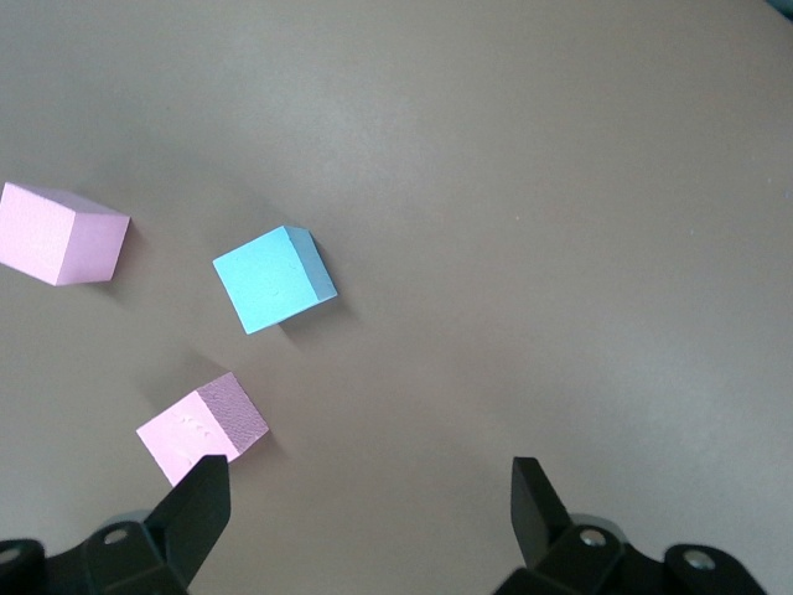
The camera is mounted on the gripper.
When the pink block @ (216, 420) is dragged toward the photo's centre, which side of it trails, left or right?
Left
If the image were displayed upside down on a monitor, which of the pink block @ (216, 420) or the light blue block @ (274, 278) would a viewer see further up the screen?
The pink block
